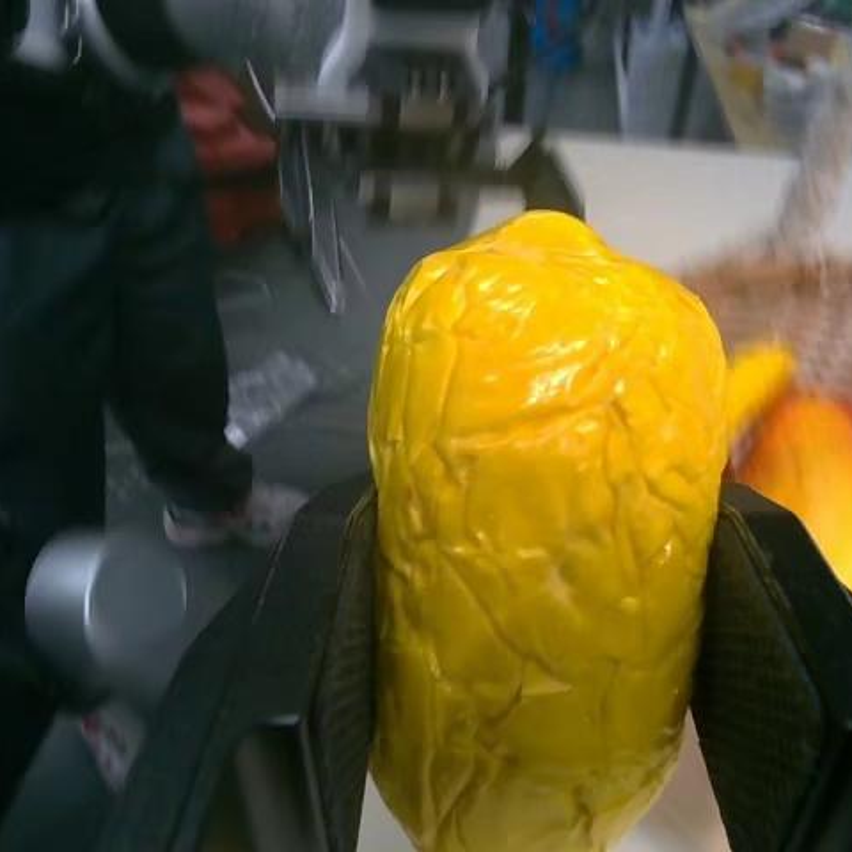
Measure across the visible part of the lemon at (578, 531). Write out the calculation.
Physical size ≈ 3.6 cm
Opposite edges: (378, 531), (712, 531)
Size in pixels = 712 − 378 = 334 px
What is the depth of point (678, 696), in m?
0.08
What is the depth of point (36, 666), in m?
0.38
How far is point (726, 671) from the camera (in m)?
0.07
